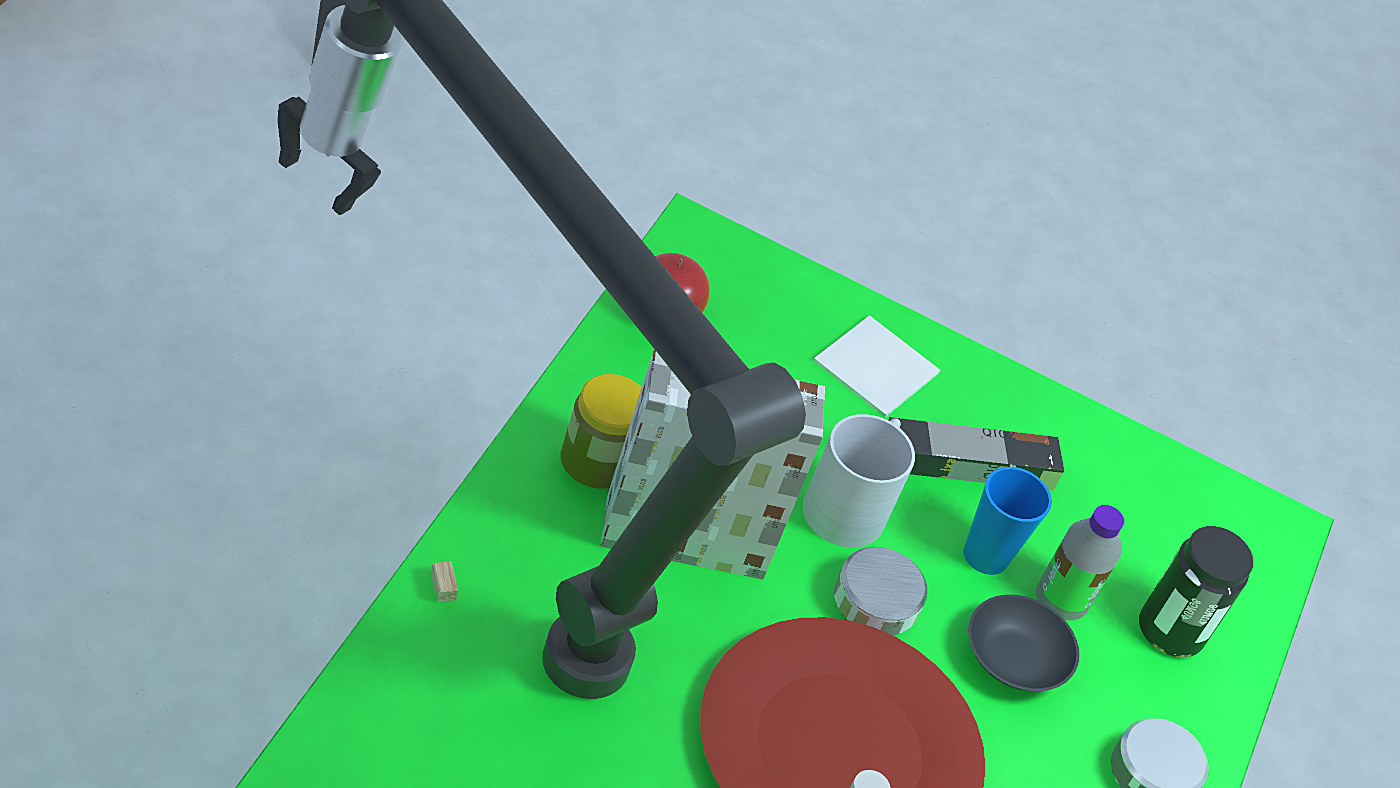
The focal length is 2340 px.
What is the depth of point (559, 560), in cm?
218.5
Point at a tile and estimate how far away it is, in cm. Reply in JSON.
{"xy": [876, 366], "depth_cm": 243.7}
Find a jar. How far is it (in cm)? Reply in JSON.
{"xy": [599, 429], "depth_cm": 218.7}
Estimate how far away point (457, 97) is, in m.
1.97
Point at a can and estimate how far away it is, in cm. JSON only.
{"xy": [1158, 756], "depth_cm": 215.0}
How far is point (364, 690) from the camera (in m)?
2.04
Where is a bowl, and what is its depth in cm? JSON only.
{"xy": [1023, 643], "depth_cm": 224.1}
